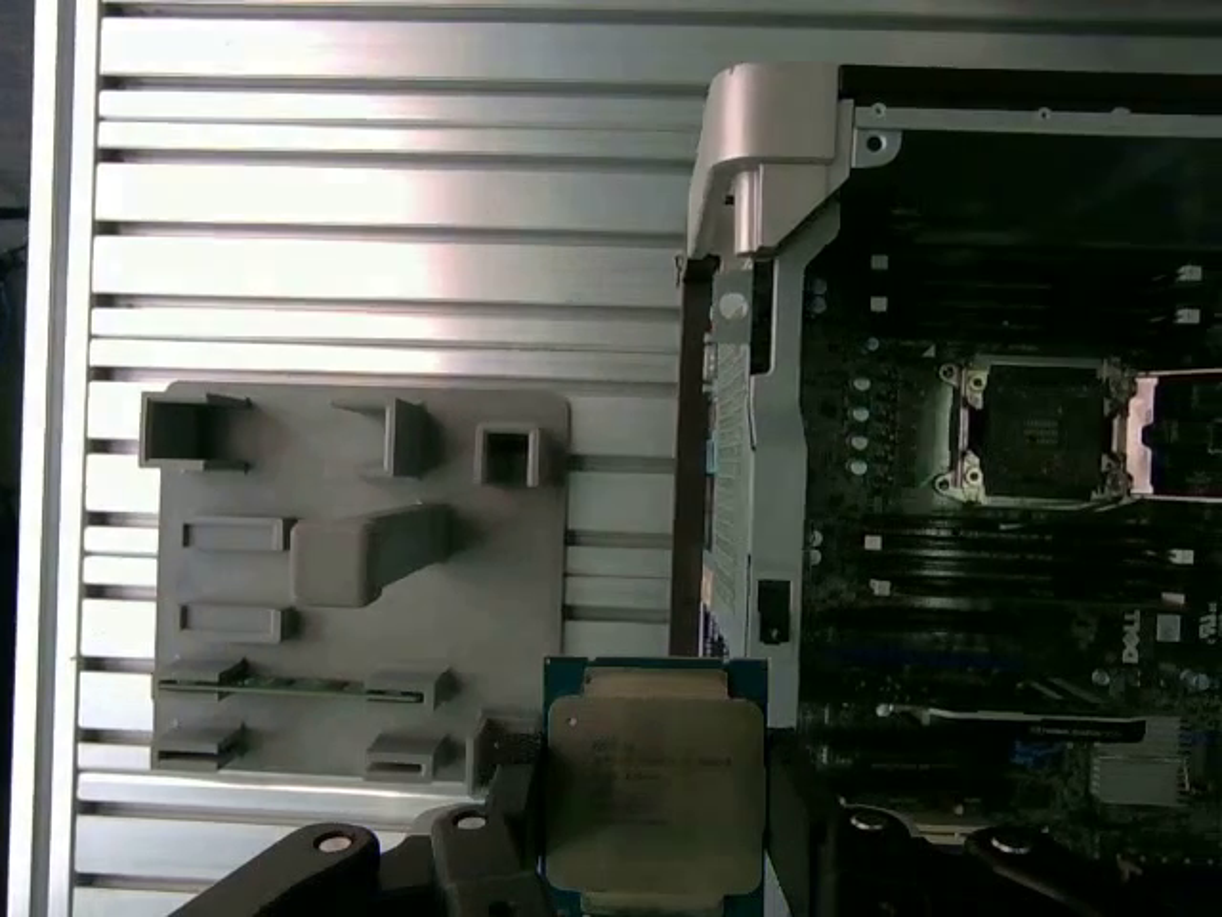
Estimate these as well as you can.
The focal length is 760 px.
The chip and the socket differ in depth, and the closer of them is the chip.
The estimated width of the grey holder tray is 217 millimeters.
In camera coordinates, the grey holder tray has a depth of 262 millimeters.
